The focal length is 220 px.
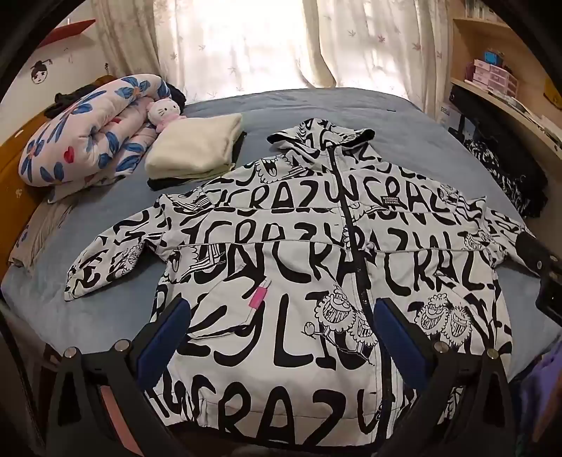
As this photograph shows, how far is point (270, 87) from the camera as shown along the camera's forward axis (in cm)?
110.3

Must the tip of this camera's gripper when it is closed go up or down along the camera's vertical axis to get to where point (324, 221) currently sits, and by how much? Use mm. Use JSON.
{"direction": "up", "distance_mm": 68}

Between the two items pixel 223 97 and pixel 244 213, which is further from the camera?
pixel 223 97

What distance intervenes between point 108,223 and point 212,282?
0.44 metres

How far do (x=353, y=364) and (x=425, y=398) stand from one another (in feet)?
0.62

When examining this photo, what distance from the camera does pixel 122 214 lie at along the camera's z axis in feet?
1.64

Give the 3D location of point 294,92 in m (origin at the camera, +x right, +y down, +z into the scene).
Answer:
(0.080, -0.815, 1.009)

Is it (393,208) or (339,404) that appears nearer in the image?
(339,404)

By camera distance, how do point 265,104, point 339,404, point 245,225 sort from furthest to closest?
point 265,104 → point 245,225 → point 339,404

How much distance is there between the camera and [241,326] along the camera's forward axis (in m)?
0.27

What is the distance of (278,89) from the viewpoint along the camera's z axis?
3.655 ft

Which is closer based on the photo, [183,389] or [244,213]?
[183,389]

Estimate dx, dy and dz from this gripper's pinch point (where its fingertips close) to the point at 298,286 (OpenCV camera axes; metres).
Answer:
(0.026, 0.031, 0.170)

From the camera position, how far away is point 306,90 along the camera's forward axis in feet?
3.37

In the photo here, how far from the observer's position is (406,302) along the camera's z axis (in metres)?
0.27

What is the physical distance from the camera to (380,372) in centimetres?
19.3

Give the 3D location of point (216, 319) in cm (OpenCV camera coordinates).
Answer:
(-8.8, 11.1, 27.7)

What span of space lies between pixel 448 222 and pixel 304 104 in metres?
0.80

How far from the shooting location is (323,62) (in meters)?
0.93

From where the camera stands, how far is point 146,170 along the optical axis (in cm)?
50.2

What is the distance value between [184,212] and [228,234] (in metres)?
0.13

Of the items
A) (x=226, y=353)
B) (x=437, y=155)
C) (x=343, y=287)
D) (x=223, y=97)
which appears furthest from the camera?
(x=223, y=97)

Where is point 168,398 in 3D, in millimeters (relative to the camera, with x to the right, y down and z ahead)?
(-141, 201, 192)

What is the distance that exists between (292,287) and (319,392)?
0.15m

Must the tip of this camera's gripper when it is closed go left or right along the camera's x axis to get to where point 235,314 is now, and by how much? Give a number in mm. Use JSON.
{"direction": "left", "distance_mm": 61}

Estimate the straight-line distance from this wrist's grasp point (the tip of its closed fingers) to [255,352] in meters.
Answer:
0.14

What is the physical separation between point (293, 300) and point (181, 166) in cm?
45.5
